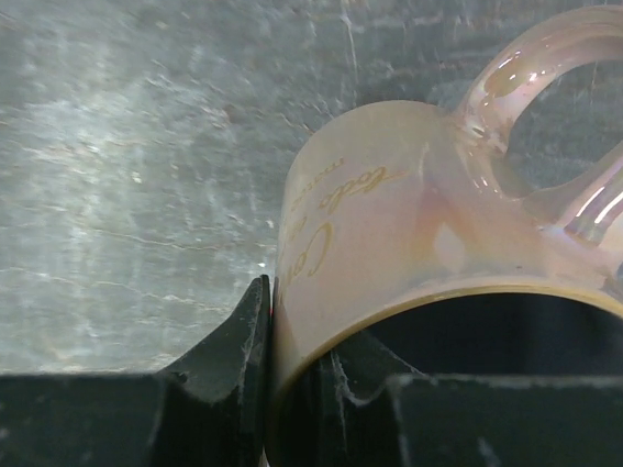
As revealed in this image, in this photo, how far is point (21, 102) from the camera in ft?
0.738

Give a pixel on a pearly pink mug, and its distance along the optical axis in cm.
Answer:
(407, 213), 10.5 cm

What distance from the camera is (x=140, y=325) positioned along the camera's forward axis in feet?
0.878

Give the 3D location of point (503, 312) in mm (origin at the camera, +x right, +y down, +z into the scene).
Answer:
(58, 24, 145)

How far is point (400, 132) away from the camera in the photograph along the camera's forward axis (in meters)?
0.138

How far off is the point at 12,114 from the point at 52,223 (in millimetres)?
57

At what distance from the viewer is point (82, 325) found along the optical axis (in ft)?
0.870

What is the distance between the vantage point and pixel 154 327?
26.9 cm

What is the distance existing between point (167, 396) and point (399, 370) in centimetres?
5.1

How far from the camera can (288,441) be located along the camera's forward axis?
9.8cm

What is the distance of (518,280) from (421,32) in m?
0.179

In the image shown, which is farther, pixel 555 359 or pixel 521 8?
pixel 521 8

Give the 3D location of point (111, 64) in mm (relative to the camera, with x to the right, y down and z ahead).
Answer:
(-95, -81, 223)

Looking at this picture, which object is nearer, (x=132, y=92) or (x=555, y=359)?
(x=555, y=359)

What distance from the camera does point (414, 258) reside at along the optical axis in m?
0.094

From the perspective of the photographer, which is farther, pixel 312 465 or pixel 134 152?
pixel 134 152

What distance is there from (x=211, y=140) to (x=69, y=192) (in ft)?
0.259

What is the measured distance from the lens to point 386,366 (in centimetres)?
8.2
